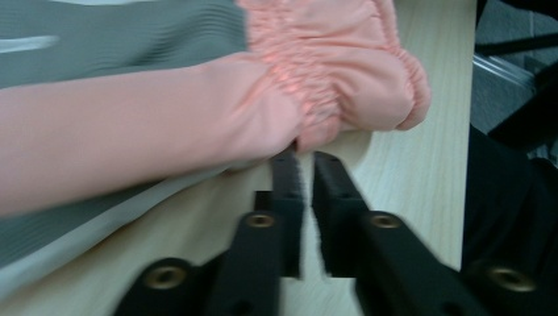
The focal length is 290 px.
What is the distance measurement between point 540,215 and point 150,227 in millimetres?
326

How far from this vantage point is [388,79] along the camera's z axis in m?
0.105

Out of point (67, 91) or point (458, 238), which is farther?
point (458, 238)

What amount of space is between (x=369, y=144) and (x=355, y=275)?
9.4 cm

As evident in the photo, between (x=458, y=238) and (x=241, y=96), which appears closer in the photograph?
(x=241, y=96)

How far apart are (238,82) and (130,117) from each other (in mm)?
32

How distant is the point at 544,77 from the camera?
989 millimetres

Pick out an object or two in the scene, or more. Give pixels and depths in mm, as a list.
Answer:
- gathered pink cuff [342, 73]: 118 mm

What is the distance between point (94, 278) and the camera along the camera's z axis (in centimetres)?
10.8

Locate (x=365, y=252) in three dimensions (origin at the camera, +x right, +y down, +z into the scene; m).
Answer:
(0.020, 0.021, 0.065)

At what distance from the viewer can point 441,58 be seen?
0.189 metres

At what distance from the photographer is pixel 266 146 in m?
0.088

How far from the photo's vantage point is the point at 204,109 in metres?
0.089

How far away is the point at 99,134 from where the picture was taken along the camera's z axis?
6.4 centimetres

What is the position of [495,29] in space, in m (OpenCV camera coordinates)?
(0.863, -0.513, 1.130)

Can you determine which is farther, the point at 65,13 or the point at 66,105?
the point at 65,13

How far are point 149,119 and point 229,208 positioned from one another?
0.058 meters

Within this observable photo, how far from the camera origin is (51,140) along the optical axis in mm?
60
